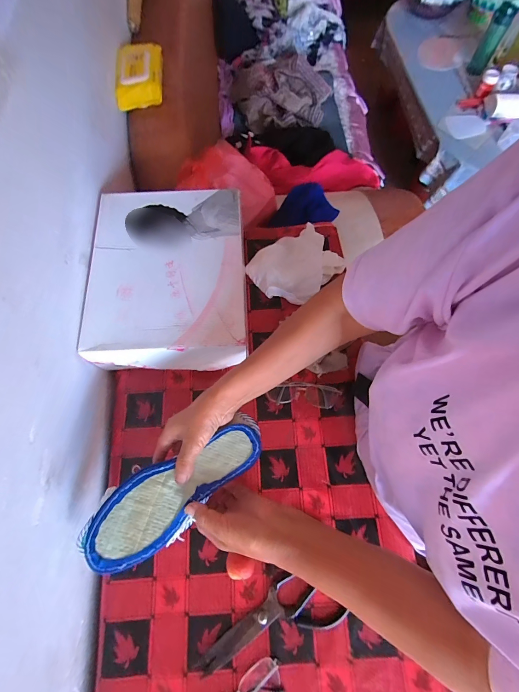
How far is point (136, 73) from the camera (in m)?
0.634
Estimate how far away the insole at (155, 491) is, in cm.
36.2
